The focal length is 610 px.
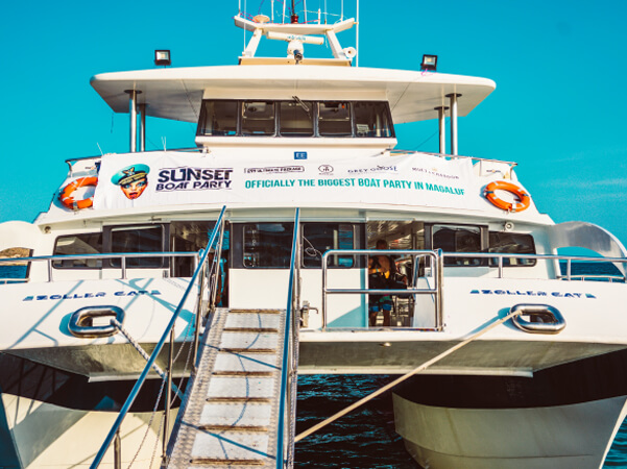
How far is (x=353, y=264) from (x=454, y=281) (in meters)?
1.87

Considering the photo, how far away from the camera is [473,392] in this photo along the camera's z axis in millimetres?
7395

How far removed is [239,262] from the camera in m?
7.79

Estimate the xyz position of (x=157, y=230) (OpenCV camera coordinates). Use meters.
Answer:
(-2.13, -0.05, 8.32)

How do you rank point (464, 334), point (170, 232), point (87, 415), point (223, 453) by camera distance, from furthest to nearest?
point (170, 232)
point (87, 415)
point (464, 334)
point (223, 453)

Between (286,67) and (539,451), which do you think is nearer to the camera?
(539,451)

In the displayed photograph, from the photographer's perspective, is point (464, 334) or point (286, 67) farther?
point (286, 67)

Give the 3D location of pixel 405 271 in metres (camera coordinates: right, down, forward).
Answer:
(1.70, 0.68, 11.28)

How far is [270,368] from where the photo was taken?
539 centimetres

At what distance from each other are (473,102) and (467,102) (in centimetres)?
9

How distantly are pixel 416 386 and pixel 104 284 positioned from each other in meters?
4.45

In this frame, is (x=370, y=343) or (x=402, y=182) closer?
(x=370, y=343)

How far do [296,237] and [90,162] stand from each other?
4698 mm

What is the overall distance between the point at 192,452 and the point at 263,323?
1.66 metres

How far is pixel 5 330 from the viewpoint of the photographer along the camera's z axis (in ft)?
18.7

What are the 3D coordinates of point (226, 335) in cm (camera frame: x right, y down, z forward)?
(-83, 96, 584)

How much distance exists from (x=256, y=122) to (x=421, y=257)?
332cm

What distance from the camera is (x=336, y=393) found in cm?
1511

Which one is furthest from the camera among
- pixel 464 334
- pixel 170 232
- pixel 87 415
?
pixel 170 232

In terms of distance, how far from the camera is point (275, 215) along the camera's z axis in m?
7.94

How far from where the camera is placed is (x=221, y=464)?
14.9 feet

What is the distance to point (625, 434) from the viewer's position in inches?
495

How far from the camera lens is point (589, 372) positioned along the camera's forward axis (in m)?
6.68
